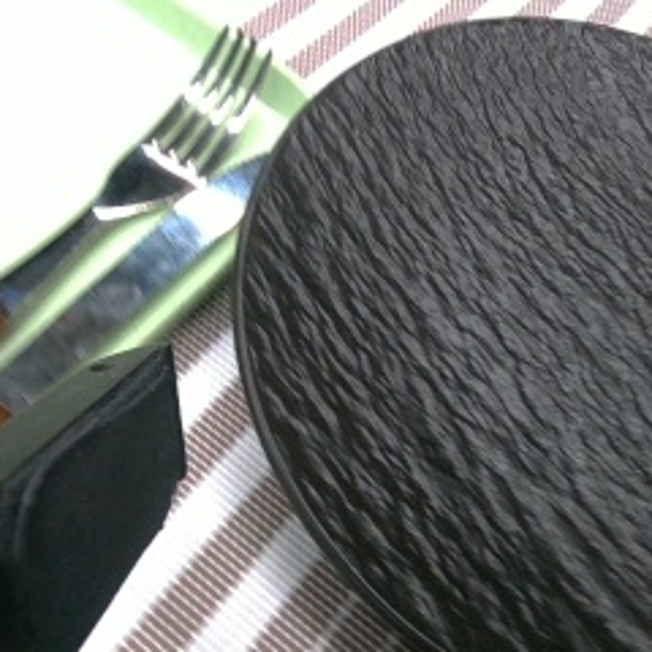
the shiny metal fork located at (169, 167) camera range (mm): 174
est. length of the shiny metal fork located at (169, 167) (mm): 66
